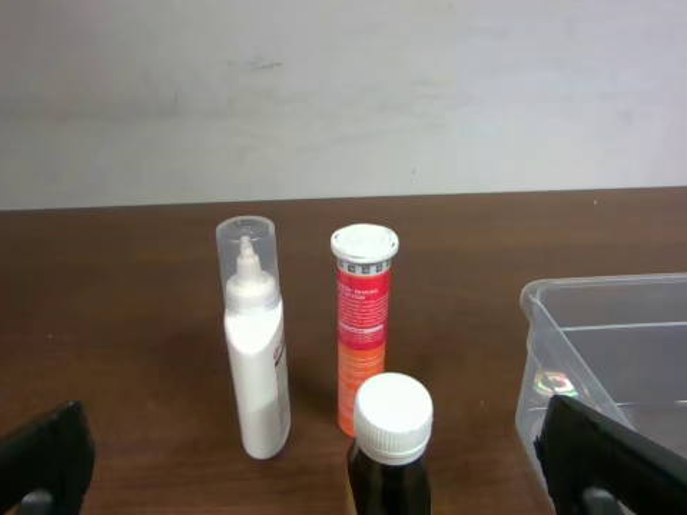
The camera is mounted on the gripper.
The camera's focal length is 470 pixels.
Please tell me the depth of the dark bottle at pixel (390, 444) as seen from the camera.
Answer:
17 centimetres
What's nearer the camera in this picture, point (89, 472) or point (677, 158)?
Answer:
point (89, 472)
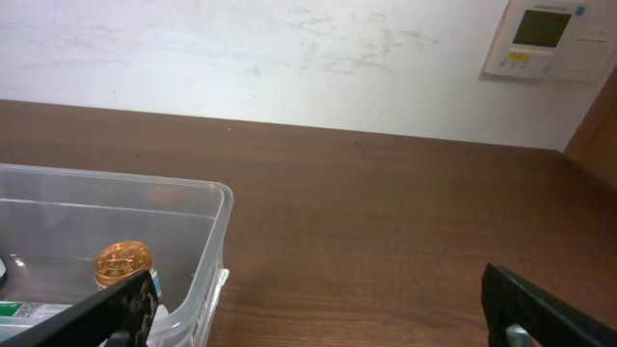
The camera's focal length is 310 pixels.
Please tell me the depth of point (442, 122) as seen from the camera.
Answer:
62 centimetres
What's nearer the camera in this picture, point (473, 326) or the white wall panel at pixel (549, 39)?
Answer:
point (473, 326)
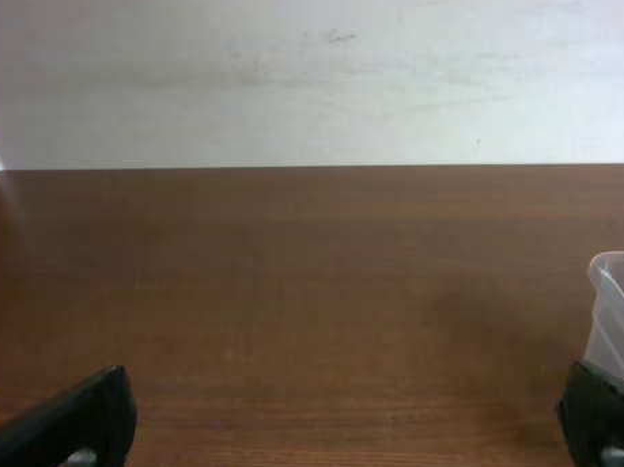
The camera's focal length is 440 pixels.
Please tell me the depth of point (238, 110) as seen from the camera.
Answer:
61 centimetres
What's nearer the camera in this picture, point (360, 414) or point (288, 34)?
Answer:
point (360, 414)
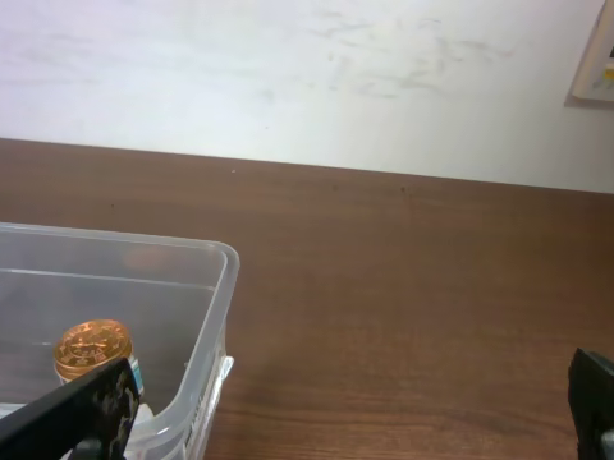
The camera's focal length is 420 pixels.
Please tell me the depth of point (403, 350) as seen from the camera.
Answer:
33 centimetres
What's nearer the camera in this picture, point (8, 115) or point (358, 316)?
Answer:
point (358, 316)
